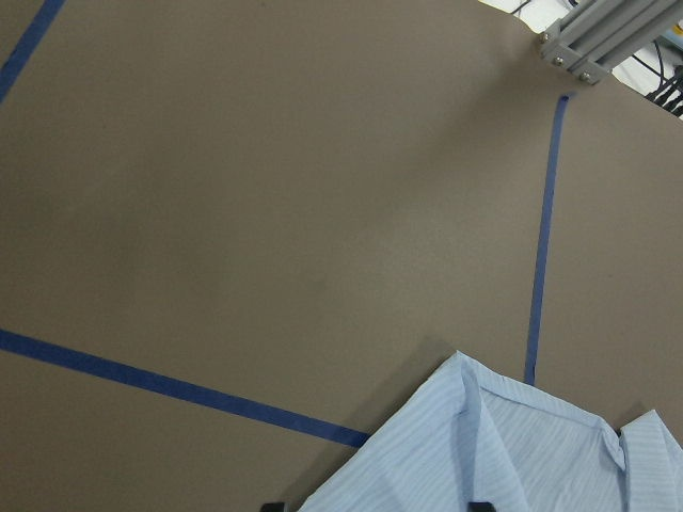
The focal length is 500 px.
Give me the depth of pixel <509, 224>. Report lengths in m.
0.405 m
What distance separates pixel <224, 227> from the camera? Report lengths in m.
0.321 m
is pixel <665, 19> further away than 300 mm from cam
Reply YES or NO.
YES
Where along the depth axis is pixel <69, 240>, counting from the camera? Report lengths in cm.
28.7 cm
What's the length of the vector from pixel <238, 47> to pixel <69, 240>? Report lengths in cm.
18.0 cm
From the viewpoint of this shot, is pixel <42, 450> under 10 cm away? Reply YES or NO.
NO
